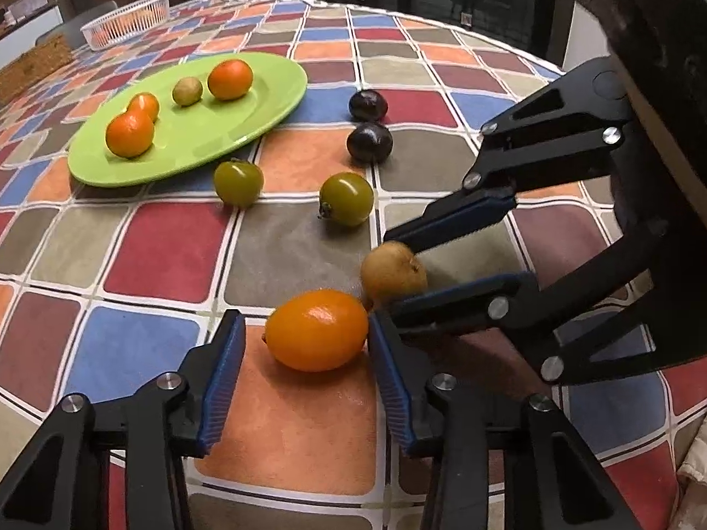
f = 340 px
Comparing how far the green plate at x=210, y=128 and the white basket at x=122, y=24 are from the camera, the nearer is the green plate.
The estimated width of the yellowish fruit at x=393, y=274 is 24 mm.
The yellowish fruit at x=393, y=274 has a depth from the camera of 120 mm.
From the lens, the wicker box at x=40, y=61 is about 587 mm away.
